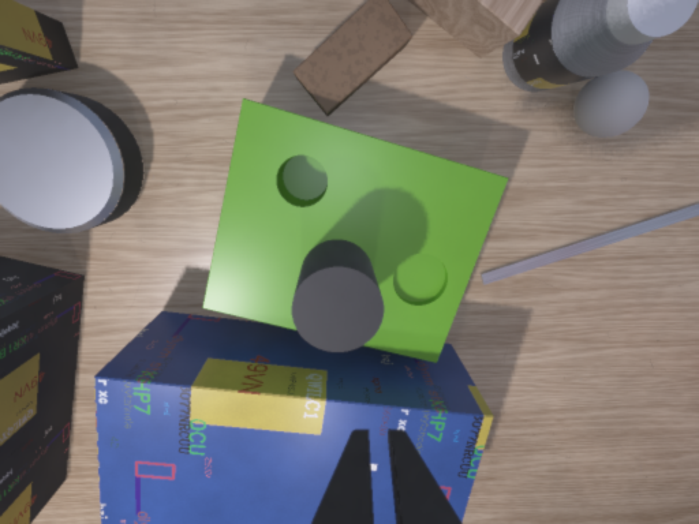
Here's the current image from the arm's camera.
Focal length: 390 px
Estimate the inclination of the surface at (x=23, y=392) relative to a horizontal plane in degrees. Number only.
90

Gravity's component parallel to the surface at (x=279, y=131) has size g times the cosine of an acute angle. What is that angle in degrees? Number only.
90

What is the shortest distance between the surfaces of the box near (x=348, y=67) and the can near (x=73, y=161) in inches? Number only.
4.5

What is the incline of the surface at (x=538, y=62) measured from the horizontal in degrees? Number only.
90

